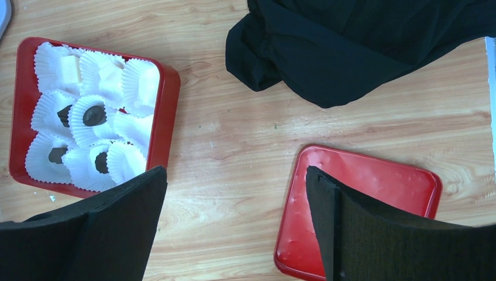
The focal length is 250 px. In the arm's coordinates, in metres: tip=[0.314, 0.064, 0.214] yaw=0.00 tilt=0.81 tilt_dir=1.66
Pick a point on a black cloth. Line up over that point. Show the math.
Black cloth: at (334, 46)
Where the gripper would land: (255, 144)
Offset right in the picture: about 0.084 m
Offset up in the picture: about 0.105 m
Picture right, in the arm's axes = (cos(yaw), sin(yaw)) = (cos(0.00), sin(0.00)) = (1.000, 0.000)
Picture up, in the arm's axes = (-sin(yaw), cos(yaw)) = (0.000, 1.000)
Move = offset right * picture right + offset up * picture up = 0.084 * (1.000, 0.000) + 0.105 * (0.000, 1.000) = (0.084, 0.105) m
New position = tip + move = (0.314, 0.064) + (0.084, 0.105) = (0.398, 0.169) m
Length of the move = sqrt(0.084^2 + 0.105^2) = 0.134 m
Already lined up (within 0.02 m)? 0.134 >= 0.02, so no
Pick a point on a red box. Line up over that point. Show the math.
Red box: at (26, 93)
Where the gripper would land: (255, 144)
Offset right in the picture: about -0.291 m
Offset up in the picture: about 0.068 m
Picture right, in the arm's axes = (cos(yaw), sin(yaw)) = (cos(0.00), sin(0.00)) = (1.000, 0.000)
Picture up, in the arm's axes = (-sin(yaw), cos(yaw)) = (0.000, 1.000)
Move = offset right * picture right + offset up * picture up = -0.291 * (1.000, 0.000) + 0.068 * (0.000, 1.000) = (-0.291, 0.068) m
New position = tip + move = (0.314, 0.064) + (-0.291, 0.068) = (0.023, 0.132) m
Length of the move = sqrt((-0.291)^2 + 0.068^2) = 0.299 m
Already lined up (within 0.02 m)? 0.299 >= 0.02, so no
